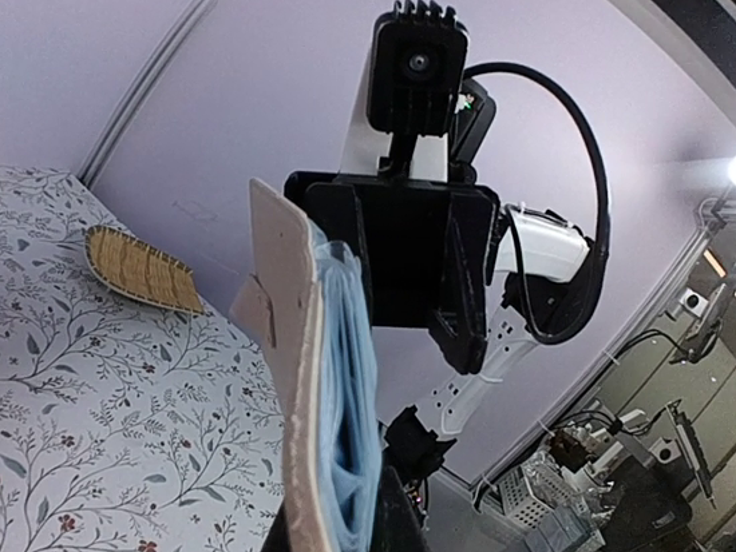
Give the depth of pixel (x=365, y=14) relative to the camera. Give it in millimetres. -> I'd estimate 731 millimeters.
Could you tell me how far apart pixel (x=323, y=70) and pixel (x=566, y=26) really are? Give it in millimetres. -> Roughly 465 millimeters in a straight line.
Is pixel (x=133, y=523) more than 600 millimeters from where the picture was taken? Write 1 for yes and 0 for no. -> 0
